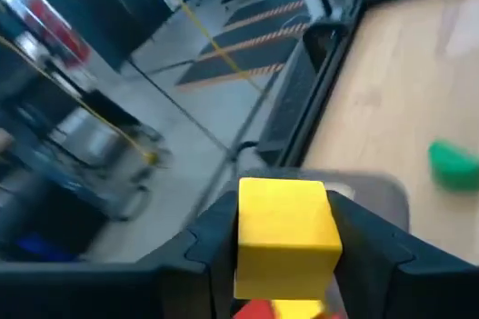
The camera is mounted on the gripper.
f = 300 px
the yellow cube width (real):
3 cm
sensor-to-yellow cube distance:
9 cm
